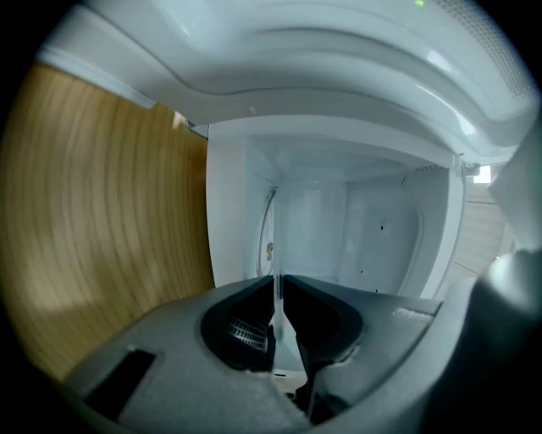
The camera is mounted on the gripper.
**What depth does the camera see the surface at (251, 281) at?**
0.093 m

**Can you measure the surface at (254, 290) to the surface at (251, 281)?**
0.015 m

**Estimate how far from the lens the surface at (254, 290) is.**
0.079 m

